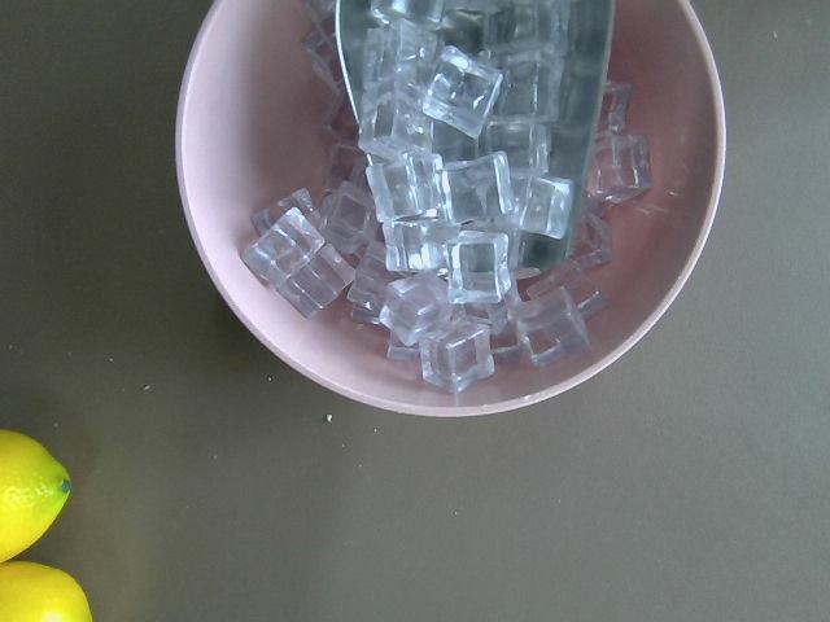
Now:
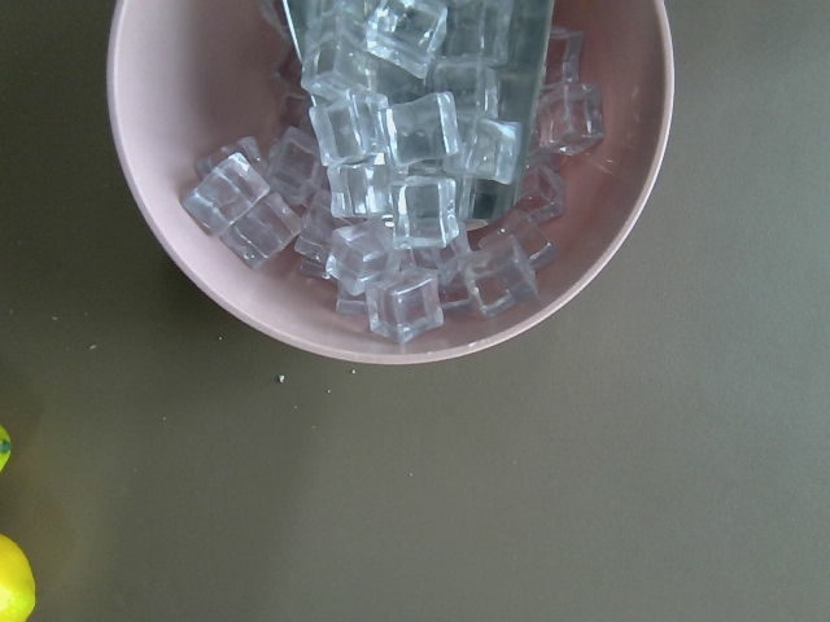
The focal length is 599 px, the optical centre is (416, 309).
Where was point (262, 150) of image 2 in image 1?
[315, 201]
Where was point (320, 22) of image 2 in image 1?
[378, 86]
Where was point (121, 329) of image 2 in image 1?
[174, 370]
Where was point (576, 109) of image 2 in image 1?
[623, 159]
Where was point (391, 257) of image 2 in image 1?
[443, 308]
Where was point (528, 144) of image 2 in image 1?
[580, 200]
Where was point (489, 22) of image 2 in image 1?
[541, 81]
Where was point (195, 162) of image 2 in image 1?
[252, 216]
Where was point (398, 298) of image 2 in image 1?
[452, 351]
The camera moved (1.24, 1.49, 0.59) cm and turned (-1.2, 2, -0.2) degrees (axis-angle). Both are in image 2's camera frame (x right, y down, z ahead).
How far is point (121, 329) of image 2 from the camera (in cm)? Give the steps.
Same point in image 1: (174, 370)
Lens distortion: small
With the camera's turn undone = (174, 370) rotated by (1.2, -2, 0.2) degrees = (150, 357)
Disparity in x = 150 - 121 = 29 px
Pixels from centre = 150 - 416 = -266 px
Depth = (focal length * move right - pixels from centre * move ahead) / disparity = (599 * 1.24 - (-266) * 0.59) / 29 = (742.76 - (-156.94)) / 29 = 899.7 / 29 = 31.0 cm
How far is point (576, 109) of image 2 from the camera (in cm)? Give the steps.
Same point in image 1: (623, 159)
Lens distortion: small
With the camera's turn undone = (623, 159) rotated by (1.2, -2, 0.2) degrees = (601, 148)
Disparity in y = 148 - 109 = 39 px
Pixels from centre = 148 - 309 = -161 px
Depth = (focal length * move down - pixels from centre * move ahead) / disparity = (599 * 1.49 - (-161) * 0.59) / 39 = (892.51 - (-94.99)) / 39 = 987.5 / 39 = 25.3 cm
